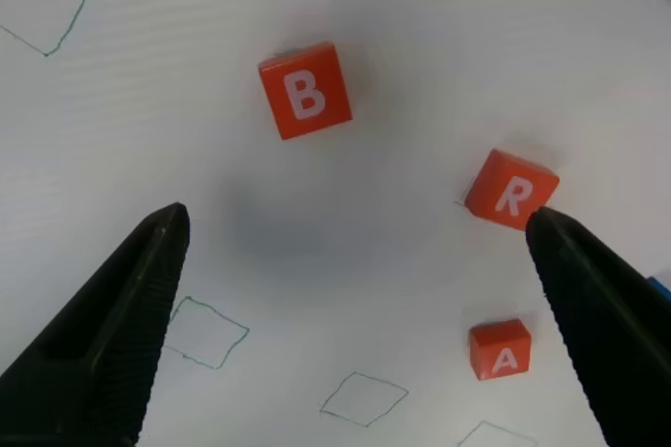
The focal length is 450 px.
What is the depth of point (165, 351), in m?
0.249
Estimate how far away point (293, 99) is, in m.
0.171
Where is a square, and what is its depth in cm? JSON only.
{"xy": [366, 397], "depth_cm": 28.2}
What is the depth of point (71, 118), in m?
0.183
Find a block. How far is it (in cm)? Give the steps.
Pixel: (302, 76)
Edge pixels: (294, 52), (318, 129)
Size in the image = √((318 - 294)² + (129 - 52)²) = 81 px
Physical size ≈ 3.0 cm
Distance = focal length × physical size / size in the image = 450 × 3.0 / 81 = 16.7 cm
